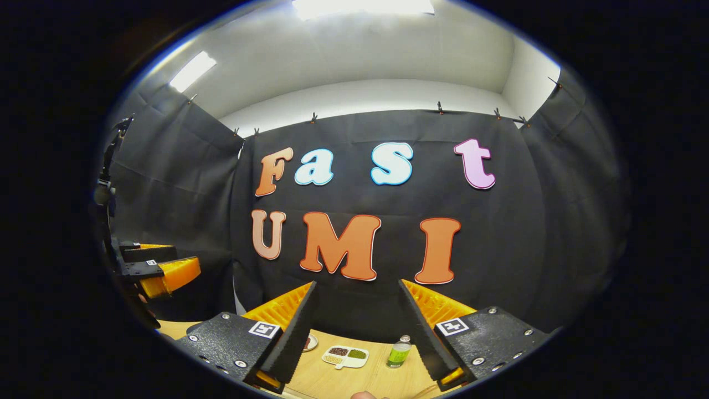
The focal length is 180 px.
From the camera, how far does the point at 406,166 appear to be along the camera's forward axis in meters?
0.73

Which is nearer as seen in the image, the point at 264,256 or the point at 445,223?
the point at 445,223

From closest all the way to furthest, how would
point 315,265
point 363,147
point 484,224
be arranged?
point 484,224 < point 315,265 < point 363,147

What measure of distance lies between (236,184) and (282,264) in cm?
60.3

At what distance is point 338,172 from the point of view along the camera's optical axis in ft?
2.64

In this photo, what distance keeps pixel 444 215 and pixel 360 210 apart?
13.31 inches

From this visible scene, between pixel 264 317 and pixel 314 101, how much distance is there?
5.974 ft

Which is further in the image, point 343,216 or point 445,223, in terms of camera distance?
point 343,216

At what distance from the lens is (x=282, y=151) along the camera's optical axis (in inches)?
36.78

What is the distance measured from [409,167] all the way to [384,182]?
0.14m

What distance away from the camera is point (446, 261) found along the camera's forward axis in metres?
0.58

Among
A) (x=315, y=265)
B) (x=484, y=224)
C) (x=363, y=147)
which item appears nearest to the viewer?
(x=484, y=224)

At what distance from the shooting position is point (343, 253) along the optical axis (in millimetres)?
693

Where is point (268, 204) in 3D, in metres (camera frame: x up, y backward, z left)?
(-0.004, -0.870, 0.467)

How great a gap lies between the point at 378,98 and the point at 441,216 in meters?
1.28

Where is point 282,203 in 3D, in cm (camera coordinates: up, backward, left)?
(-0.1, -84.3, 37.1)

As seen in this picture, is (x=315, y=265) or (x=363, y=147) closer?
(x=315, y=265)

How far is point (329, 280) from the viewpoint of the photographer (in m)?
0.69

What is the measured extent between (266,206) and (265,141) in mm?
535

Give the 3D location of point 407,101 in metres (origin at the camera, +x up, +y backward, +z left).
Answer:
(0.964, -1.196, -0.431)

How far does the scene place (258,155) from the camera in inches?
39.22

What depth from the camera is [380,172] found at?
2.450ft

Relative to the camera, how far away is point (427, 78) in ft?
4.48
